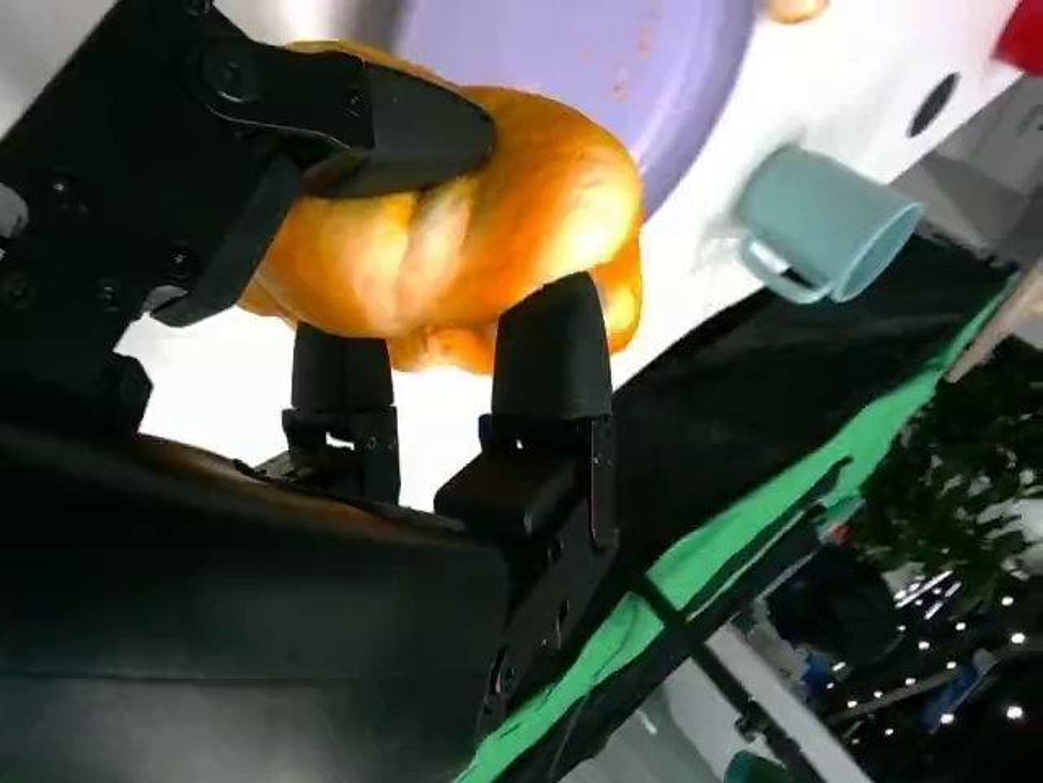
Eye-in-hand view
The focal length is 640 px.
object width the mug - 111 mm
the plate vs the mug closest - The plate
